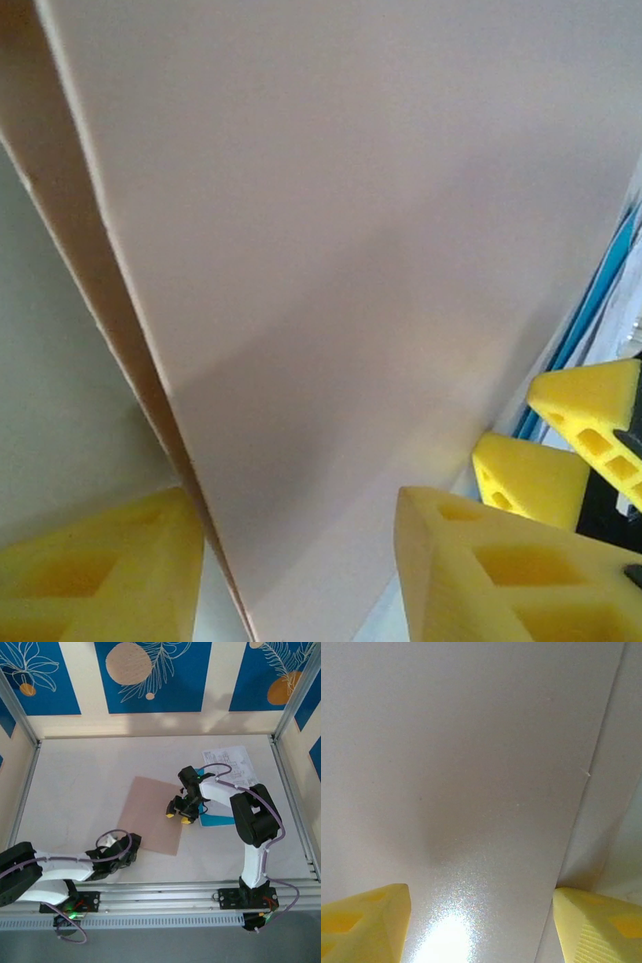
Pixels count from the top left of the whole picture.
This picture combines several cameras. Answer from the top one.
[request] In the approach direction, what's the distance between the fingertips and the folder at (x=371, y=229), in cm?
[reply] about 4.8 centimeters
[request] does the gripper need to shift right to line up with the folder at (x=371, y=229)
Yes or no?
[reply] yes
